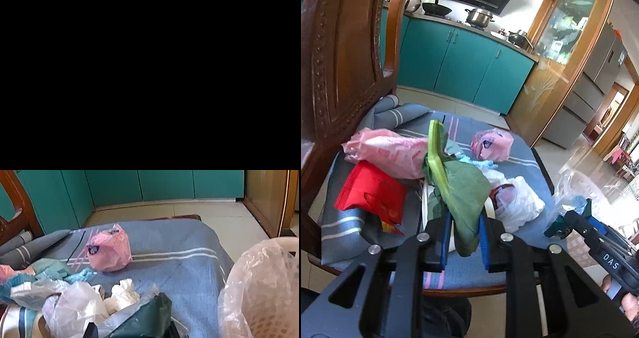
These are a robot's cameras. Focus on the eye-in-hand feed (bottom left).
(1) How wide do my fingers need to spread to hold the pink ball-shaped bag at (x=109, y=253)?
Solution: Around 2.6 inches, I'd say.
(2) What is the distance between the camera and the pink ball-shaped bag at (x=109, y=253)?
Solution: The camera is 11.2 inches from the pink ball-shaped bag at (x=109, y=253).
